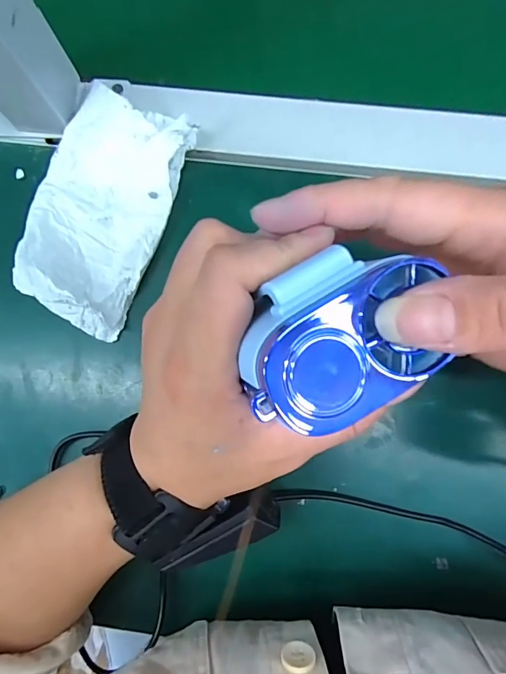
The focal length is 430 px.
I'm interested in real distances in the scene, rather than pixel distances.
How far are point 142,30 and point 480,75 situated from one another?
1.646 ft

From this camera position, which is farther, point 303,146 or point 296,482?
point 303,146

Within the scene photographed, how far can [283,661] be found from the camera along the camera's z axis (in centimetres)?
18.0

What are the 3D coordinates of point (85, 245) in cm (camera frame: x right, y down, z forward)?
(-10.5, -5.7, 27.4)

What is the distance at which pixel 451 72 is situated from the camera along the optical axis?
699 millimetres

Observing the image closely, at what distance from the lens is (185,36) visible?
0.669 meters

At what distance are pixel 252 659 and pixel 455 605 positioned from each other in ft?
0.434

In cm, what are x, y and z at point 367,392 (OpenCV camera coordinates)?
(3.4, 1.7, 13.1)

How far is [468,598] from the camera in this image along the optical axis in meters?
0.244

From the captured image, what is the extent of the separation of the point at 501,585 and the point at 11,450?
0.999 ft

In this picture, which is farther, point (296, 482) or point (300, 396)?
point (296, 482)

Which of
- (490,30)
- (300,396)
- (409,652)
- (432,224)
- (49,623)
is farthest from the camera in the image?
(490,30)

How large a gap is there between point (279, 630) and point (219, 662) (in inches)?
1.36

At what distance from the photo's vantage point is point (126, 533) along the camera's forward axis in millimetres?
178

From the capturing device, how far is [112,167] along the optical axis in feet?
0.913

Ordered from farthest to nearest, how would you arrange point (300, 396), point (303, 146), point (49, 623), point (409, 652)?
point (303, 146)
point (49, 623)
point (409, 652)
point (300, 396)

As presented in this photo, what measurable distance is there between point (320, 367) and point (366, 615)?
152mm

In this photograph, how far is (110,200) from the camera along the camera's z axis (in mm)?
277

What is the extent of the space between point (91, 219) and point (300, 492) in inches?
8.32

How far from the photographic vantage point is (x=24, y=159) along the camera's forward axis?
28.5 cm

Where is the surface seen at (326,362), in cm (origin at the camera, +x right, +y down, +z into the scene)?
(2.1, 0.8, 12.6)

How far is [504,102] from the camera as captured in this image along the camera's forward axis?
70.2cm

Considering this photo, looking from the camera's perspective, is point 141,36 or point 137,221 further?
point 141,36
